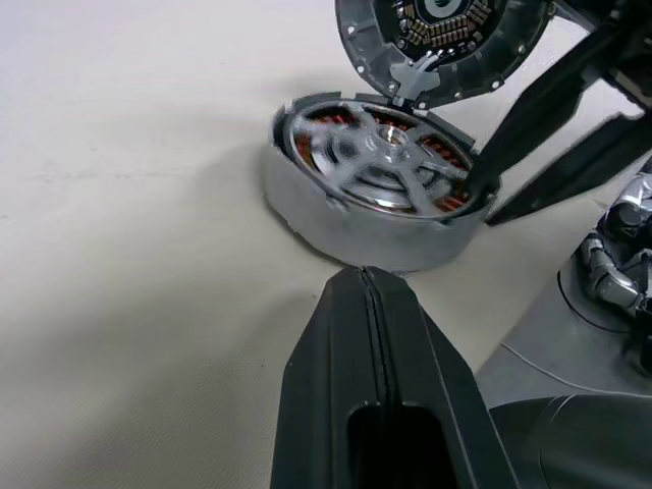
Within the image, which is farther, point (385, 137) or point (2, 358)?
point (385, 137)

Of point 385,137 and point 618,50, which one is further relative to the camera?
point 385,137

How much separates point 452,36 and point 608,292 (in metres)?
1.026

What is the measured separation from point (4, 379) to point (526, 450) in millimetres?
343

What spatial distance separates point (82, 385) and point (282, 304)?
0.204ft

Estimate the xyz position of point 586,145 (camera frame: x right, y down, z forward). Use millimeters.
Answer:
(90, -35, 136)

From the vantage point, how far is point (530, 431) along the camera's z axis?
31.8 centimetres

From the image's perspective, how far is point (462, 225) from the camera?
150 millimetres

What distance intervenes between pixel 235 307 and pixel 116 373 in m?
0.039

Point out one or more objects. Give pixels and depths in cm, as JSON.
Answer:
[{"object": "motor housing", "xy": [372, 183], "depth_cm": 15.0}]

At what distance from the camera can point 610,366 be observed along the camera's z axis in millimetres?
911

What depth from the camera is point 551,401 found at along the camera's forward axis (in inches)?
13.21

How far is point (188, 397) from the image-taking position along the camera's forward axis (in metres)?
0.110

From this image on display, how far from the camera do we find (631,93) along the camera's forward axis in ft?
0.456

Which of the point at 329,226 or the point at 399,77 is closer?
the point at 329,226

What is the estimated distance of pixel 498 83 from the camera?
0.525 feet

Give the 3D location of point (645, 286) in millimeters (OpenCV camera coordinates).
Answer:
(749, 96, 920)

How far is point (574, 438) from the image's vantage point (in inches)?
11.32
